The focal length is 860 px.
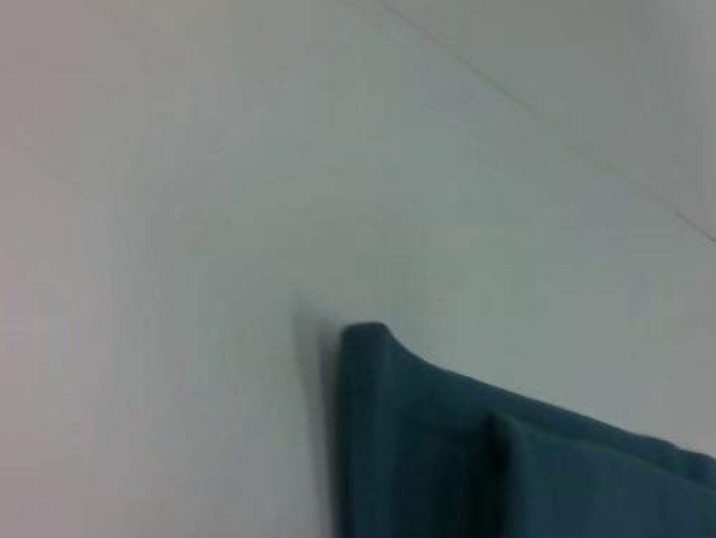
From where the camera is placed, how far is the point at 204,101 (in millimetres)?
262

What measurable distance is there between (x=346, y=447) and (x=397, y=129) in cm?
14.0

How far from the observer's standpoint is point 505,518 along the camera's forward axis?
0.249m

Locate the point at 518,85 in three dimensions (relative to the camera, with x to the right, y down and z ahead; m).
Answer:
(0.076, -0.087, 0.416)

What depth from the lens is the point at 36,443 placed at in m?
0.176

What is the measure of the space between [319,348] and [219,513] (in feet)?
0.201

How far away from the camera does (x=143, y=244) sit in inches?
8.65

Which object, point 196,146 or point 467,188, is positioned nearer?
point 196,146

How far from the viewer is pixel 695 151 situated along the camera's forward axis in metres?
0.538

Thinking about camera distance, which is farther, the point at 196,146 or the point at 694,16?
the point at 694,16

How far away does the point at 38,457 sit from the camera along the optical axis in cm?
17.5

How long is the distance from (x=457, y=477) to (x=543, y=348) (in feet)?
0.278

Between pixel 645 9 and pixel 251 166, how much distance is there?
443 mm

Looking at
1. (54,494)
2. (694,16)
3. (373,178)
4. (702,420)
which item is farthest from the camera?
(694,16)

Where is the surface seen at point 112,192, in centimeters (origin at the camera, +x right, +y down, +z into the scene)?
(-6.3, -2.0, 22.1)

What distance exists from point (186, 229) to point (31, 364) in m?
0.062

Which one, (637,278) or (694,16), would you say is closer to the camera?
(637,278)

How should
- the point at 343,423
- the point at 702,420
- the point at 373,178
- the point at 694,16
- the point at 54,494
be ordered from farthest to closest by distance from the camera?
the point at 694,16, the point at 702,420, the point at 373,178, the point at 343,423, the point at 54,494

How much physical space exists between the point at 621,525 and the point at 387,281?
0.370ft

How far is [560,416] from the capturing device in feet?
0.979

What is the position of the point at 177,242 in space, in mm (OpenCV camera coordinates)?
(-47, -7, 228)

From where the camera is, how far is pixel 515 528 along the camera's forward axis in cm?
24.9

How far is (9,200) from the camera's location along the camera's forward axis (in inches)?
7.88
